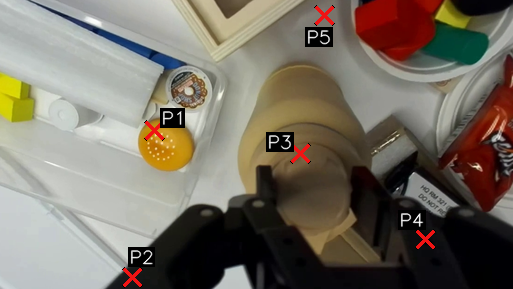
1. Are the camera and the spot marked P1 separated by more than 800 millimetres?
no
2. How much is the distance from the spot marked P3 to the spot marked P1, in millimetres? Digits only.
297
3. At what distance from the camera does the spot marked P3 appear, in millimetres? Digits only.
171
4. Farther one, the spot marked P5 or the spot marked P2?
spot marked P5
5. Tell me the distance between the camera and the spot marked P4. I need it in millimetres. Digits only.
99
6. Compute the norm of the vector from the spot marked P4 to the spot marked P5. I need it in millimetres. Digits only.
330
